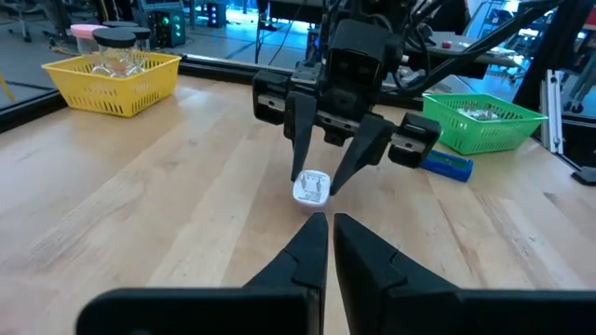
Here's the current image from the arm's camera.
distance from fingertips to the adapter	14 cm.
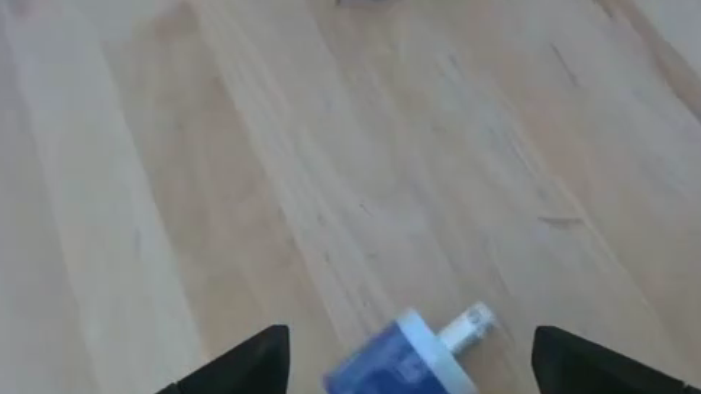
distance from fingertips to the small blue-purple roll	2 cm.
